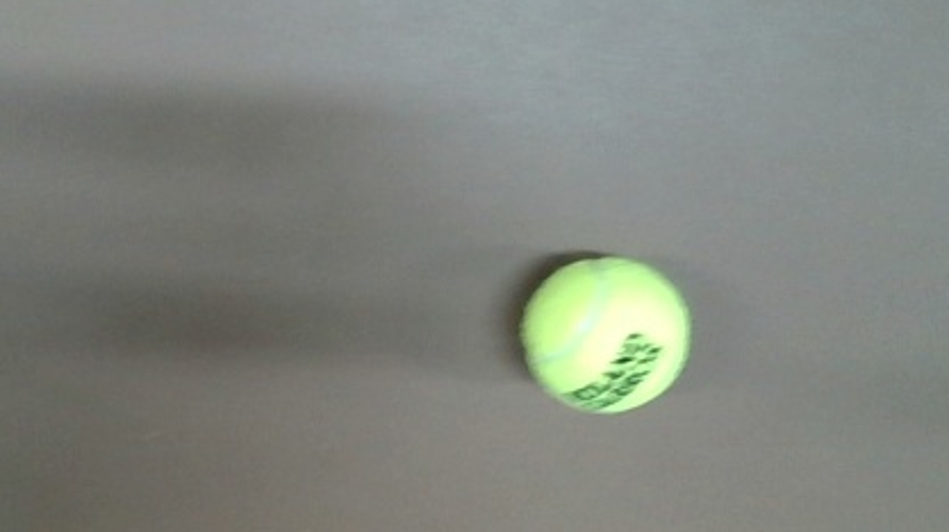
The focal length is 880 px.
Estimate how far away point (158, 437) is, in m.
0.434
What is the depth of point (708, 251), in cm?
40.9
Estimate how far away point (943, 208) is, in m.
0.402
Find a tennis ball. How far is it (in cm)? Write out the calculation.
Pixel: (606, 323)
Edges: (522, 335), (688, 335)
Apparent span = 688 - 522 = 166 px
True span ~ 6.8 cm
Distance from the camera = focal length * true span / apparent span = 880 * 6.8 / 166 = 36.0 cm
